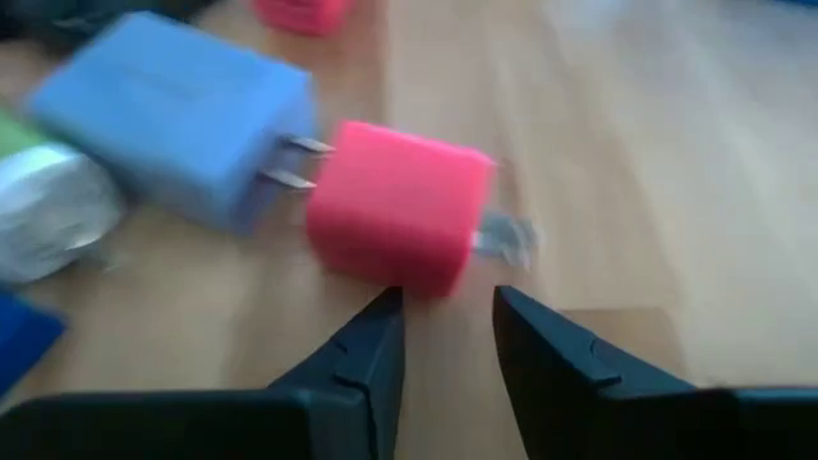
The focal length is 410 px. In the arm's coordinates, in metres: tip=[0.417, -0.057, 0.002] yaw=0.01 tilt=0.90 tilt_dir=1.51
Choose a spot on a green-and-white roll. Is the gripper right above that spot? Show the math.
Green-and-white roll: pixel (37, 203)
Spot straight below the gripper: (456, 301)
Error right in the picture ≈ -0.100 m
Error up in the picture ≈ 0.013 m
Picture right, in the arm's axes = (cos(yaw), sin(yaw)) = (cos(0.01), sin(0.01)) = (1.000, 0.010)
Picture up, in the arm's axes = (-sin(yaw), cos(yaw)) = (-0.010, 1.000)
Move = error right × picture right + error up × picture up = -0.100 × (1.000, 0.010) + 0.013 × (-0.010, 1.000) = (-0.100, 0.012) m
New position = tip + move = (0.417, -0.057) + (-0.100, 0.012) = (0.317, -0.045) m
Distance to move = √((-0.100)² + 0.012²) = 0.101 m
Lined up (within 0.02 m)? 0.101 ≥ 0.02, so no
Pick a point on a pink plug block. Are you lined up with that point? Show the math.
Pink plug block: pixel (399, 203)
Spot straight below the gripper: (456, 301)
Error right in the picture ≈ -0.017 m
Error up in the picture ≈ 0.014 m
Picture right, in the arm's axes = (cos(yaw), sin(yaw)) = (cos(0.01), sin(0.01)) = (1.000, 0.010)
Picture up, in the arm's axes = (-sin(yaw), cos(yaw)) = (-0.010, 1.000)
Move = error right × picture right + error up × picture up = -0.017 × (1.000, 0.010) + 0.014 × (-0.010, 1.000) = (-0.017, 0.014) m
New position = tip + move = (0.417, -0.057) + (-0.017, 0.014) = (0.400, -0.043) m
Distance to move = √((-0.017)² + 0.014²) = 0.022 m
Lined up (within 0.02 m)? 0.022 ≥ 0.02, so no
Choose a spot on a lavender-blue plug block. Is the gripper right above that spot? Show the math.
Lavender-blue plug block: pixel (179, 122)
Spot straight below the gripper: (456, 301)
Error right in the picture ≈ -0.075 m
Error up in the picture ≈ 0.039 m
Picture right, in the arm's axes = (cos(yaw), sin(yaw)) = (cos(0.01), sin(0.01)) = (1.000, 0.010)
Picture up, in the arm's axes = (-sin(yaw), cos(yaw)) = (-0.010, 1.000)
Move = error right × picture right + error up × picture up = -0.075 × (1.000, 0.010) + 0.039 × (-0.010, 1.000) = (-0.075, 0.038) m
New position = tip + move = (0.417, -0.057) + (-0.075, 0.038) = (0.342, -0.019) m
Distance to move = √((-0.075)² + 0.038²) = 0.084 m
Lined up (within 0.02 m)? 0.084 ≥ 0.02, so no
